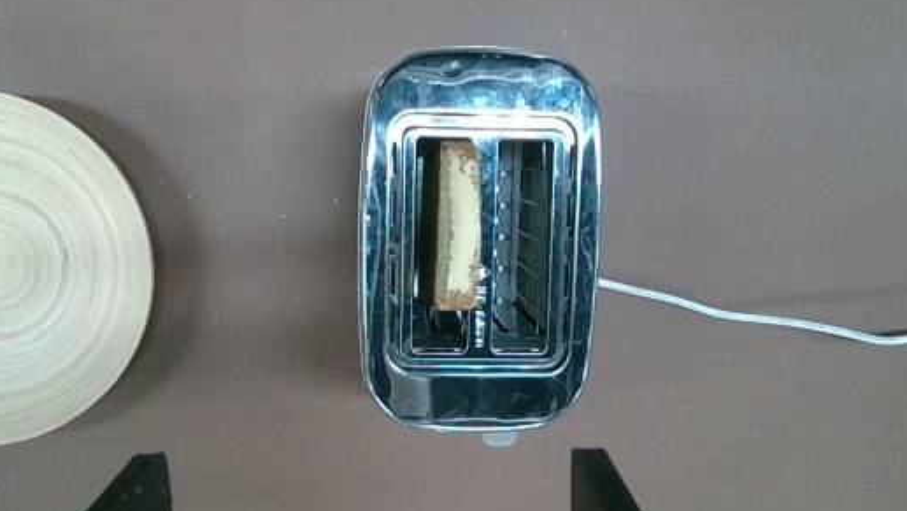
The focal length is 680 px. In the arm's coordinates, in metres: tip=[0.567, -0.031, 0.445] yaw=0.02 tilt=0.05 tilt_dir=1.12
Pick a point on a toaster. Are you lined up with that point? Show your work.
Toaster: at (386, 232)
Where the gripper would land: (386, 278)
Gap right in the image ≈ 0.001 m
Gap up in the image ≈ 0.029 m
Image right, in the arm's axes = (cos(yaw), sin(yaw)) = (cos(0.02), sin(0.02)) = (1.000, 0.020)
Image up, in the arm's axes = (-sin(yaw), cos(yaw)) = (-0.020, 1.000)
Move = gap right × image right + gap up × image up = 0.001 × (1.000, 0.020) + 0.029 × (-0.020, 1.000) = (0.000, 0.029) m
New position = tip + move = (0.567, -0.031) + (0.000, 0.029) = (0.567, -0.002) m
Length of the move = √(0.000² + 0.029²) = 0.029 m
Lined up (within 0.02 m)? 0.029 ≥ 0.02, so no
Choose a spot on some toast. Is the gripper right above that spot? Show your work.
Toast: at (457, 222)
Where the gripper would land: (386, 278)
Gap right in the image ≈ 0.045 m
Gap up in the image ≈ 0.036 m
Image right, in the arm's axes = (cos(yaw), sin(yaw)) = (cos(0.02), sin(0.02)) = (1.000, 0.020)
Image up, in the arm's axes = (-sin(yaw), cos(yaw)) = (-0.020, 1.000)
Move = gap right × image right + gap up × image up = 0.045 × (1.000, 0.020) + 0.036 × (-0.020, 1.000) = (0.044, 0.037) m
New position = tip + move = (0.567, -0.031) + (0.044, 0.037) = (0.611, 0.006) m
Length of the move = √(0.044² + 0.037²) = 0.057 m
Lined up (within 0.02 m)? 0.057 ≥ 0.02, so no
